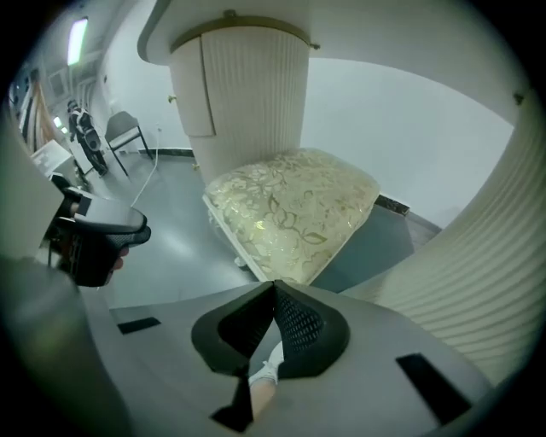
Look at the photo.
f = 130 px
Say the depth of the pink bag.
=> pink bag not found
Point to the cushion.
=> <290, 214>
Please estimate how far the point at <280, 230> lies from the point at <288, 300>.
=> 10.0 cm
